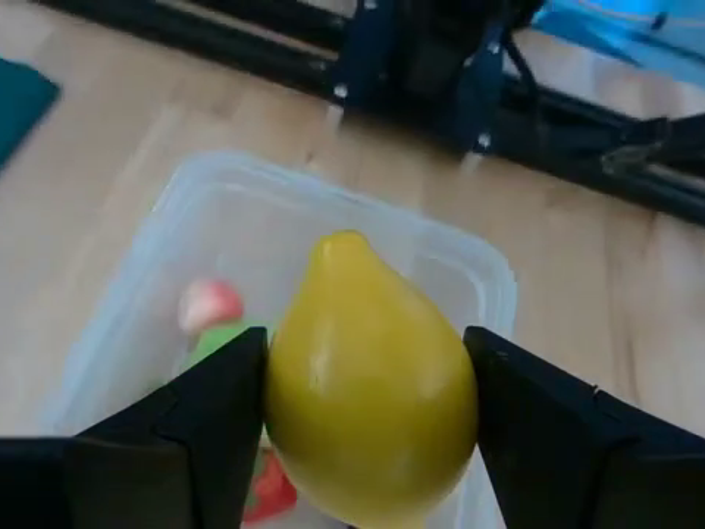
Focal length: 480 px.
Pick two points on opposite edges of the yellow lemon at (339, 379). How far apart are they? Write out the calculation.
Actual span ≈ 4.0 cm
Endpoints: (266, 379), (475, 379)
Span in the image = 475 - 266 = 209 px
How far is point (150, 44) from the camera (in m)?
0.344
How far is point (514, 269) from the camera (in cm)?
31.5
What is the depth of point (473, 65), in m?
0.342
